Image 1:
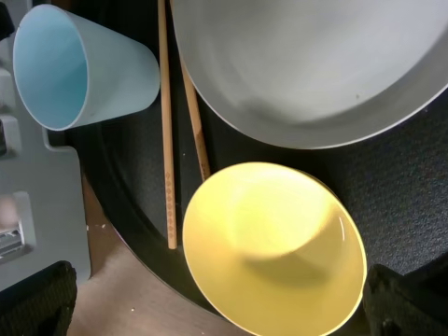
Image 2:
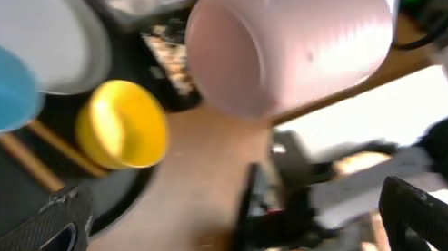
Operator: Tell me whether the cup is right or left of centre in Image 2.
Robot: right
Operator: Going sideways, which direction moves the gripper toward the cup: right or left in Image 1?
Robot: left
